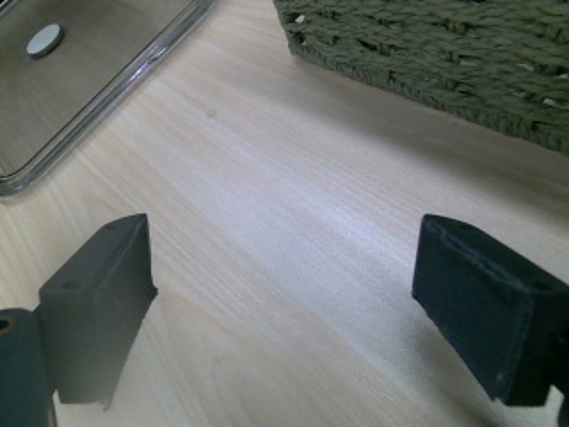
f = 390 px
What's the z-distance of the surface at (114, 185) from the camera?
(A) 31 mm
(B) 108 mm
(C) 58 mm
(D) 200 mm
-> (D)
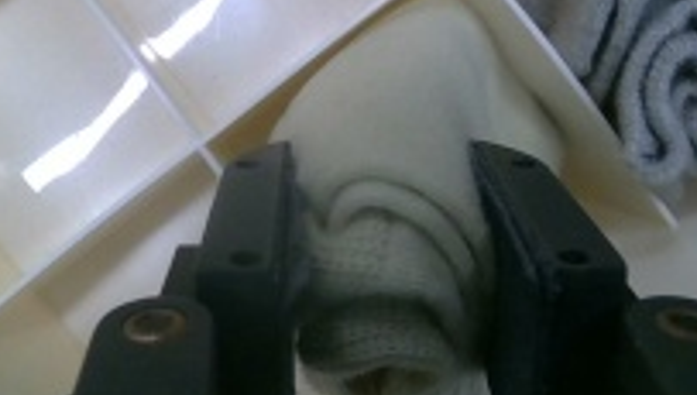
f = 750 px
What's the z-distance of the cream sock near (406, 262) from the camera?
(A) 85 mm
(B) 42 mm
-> (A)
